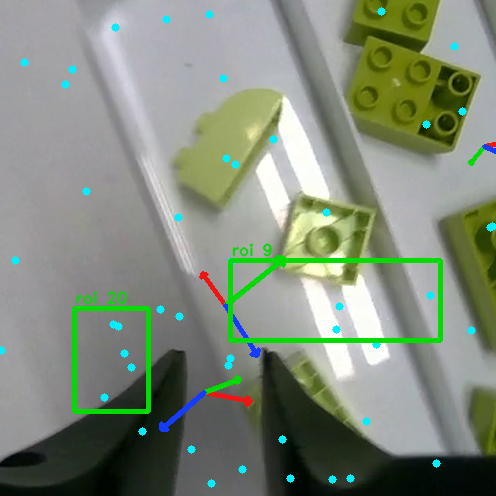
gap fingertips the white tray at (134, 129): 13 cm
